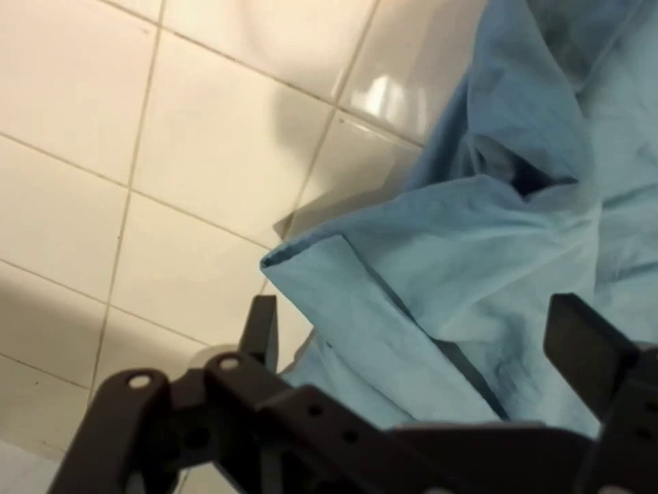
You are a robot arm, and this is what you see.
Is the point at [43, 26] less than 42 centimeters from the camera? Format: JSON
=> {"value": true}
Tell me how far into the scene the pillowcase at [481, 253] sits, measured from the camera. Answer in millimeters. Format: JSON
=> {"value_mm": 277}
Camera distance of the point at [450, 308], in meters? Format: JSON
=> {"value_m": 0.293}
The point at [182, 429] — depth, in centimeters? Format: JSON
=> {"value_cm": 11.1}
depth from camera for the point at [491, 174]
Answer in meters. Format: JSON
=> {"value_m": 0.264}
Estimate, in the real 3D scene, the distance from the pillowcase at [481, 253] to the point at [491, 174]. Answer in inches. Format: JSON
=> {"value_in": 1.7}
